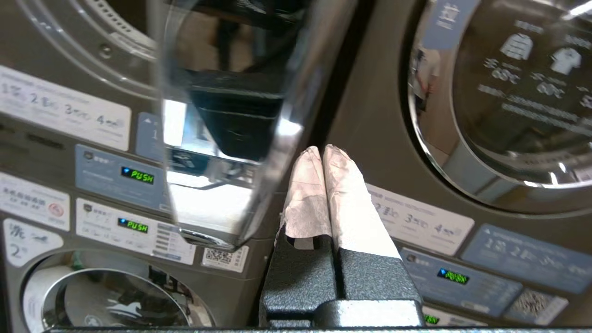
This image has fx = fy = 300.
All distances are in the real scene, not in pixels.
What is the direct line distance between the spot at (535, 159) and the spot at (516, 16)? 10.1 inches
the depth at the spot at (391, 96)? 21.2 inches
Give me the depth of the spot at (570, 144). 21.2 inches
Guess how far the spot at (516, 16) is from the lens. 18.4 inches
